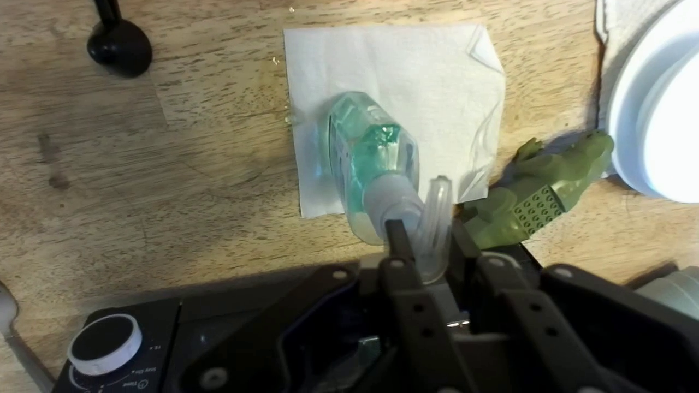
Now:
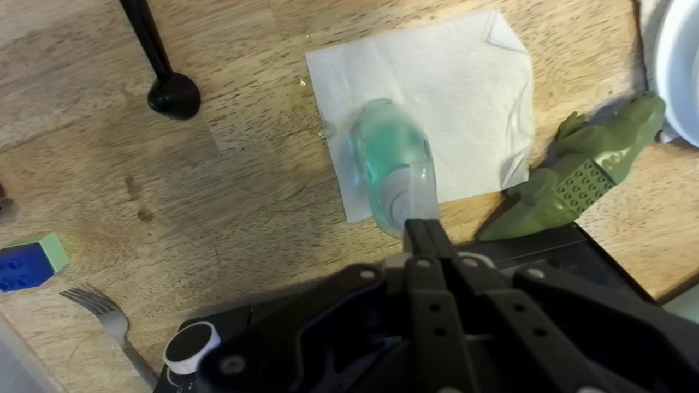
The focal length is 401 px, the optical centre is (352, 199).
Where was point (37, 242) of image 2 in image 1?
out of view
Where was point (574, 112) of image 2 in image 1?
[533, 138]
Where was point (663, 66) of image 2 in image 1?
[616, 108]
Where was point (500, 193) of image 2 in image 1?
[456, 206]
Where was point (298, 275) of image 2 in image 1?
[238, 268]
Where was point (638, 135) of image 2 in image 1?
[591, 169]
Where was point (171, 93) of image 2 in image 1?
[119, 44]
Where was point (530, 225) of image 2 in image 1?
[483, 241]
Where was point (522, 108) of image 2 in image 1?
[490, 127]
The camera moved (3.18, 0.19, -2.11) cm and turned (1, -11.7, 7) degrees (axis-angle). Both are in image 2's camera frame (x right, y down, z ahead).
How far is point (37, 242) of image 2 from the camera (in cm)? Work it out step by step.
Match in image 1: out of view, so can't triangulate
Depth by eye ≈ 33.9 cm
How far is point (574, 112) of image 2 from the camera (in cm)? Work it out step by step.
Match in image 1: (533, 138)
Lens distortion: small
Without the rotation = (533, 138) rotated by (-1, 11.7, -7) degrees = (632, 108)
Shift in x = 632 − 574 = 58 px
Pixels from centre = 632 − 352 = 280 px
Depth = (focal length × move right − pixels from centre × move ahead) / shift = (401 × 3.18 − 280 × (-2.11)) / 58 = (1275.18 − (-590.8)) / 58 = 1865.98 / 58 = 32.2 cm
